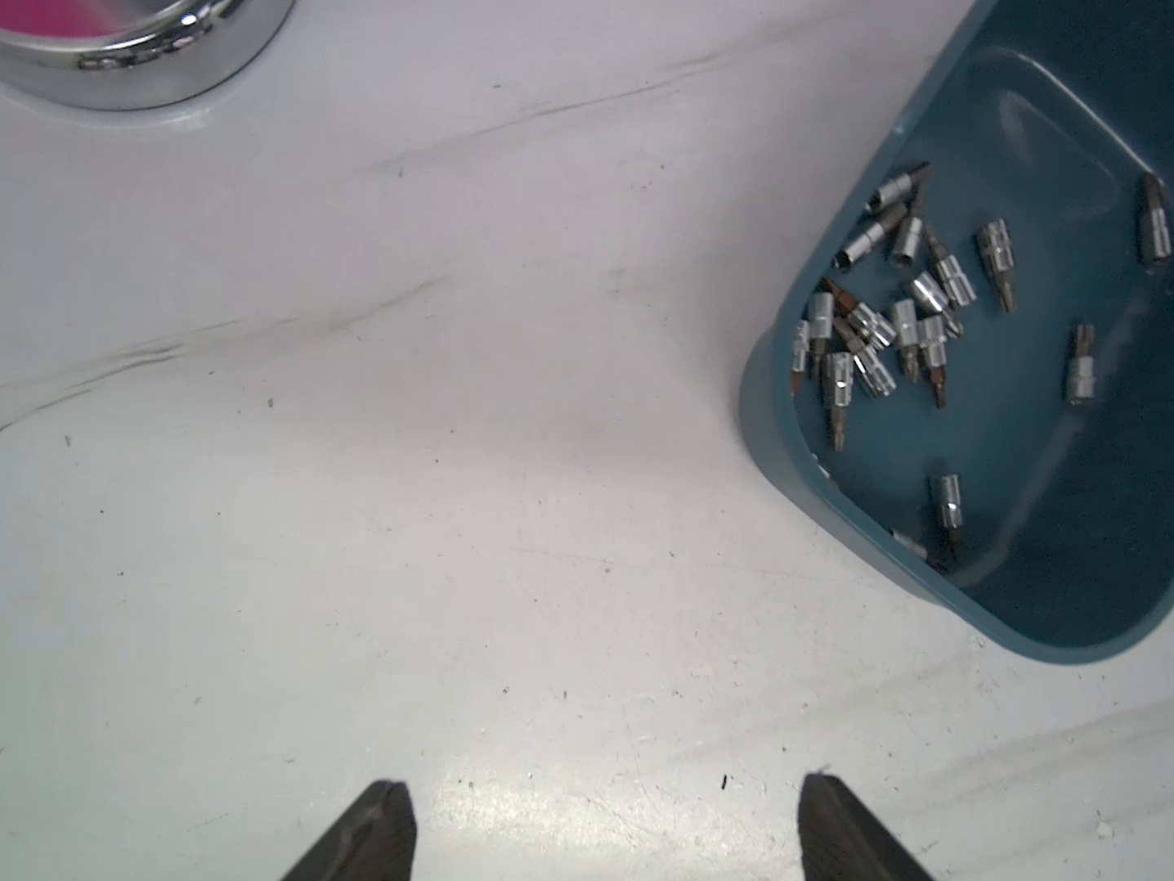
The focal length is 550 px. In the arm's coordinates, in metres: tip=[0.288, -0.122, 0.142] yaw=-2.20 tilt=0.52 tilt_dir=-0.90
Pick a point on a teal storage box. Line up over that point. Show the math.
Teal storage box: at (1077, 91)
Where the gripper would land: (530, 628)
Offset right in the image ≈ 0.249 m
Offset up in the image ≈ 0.222 m
Image right, in the arm's axes = (cos(yaw), sin(yaw)) = (cos(-2.20), sin(-2.20)) = (-0.589, -0.808)
Image up, in the arm's axes = (-sin(yaw), cos(yaw)) = (0.808, -0.589)
Move = offset right · image right + offset up · image up = 0.249 · (-0.589, -0.808) + 0.222 · (0.808, -0.589) = (0.033, -0.332) m
Target = tip + move = (0.288, -0.122) + (0.033, -0.332) = (0.321, -0.454) m
Distance to move = √(0.033² + (-0.332)²) = 0.334 m
Lined up before moving (within 0.02 m)? 0.334 ≥ 0.02, so no
